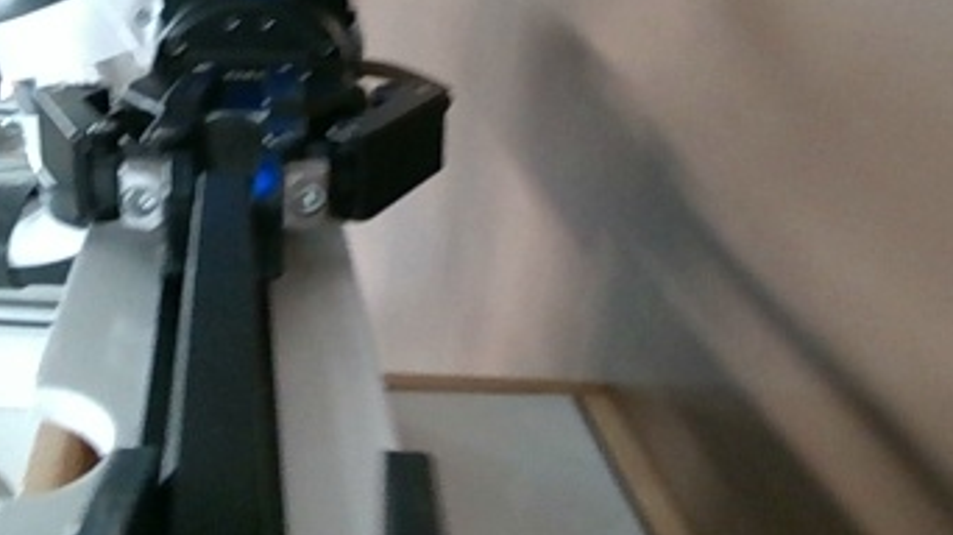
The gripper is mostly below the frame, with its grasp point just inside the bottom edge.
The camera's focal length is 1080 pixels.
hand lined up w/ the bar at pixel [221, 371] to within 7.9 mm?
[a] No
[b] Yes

[a] No

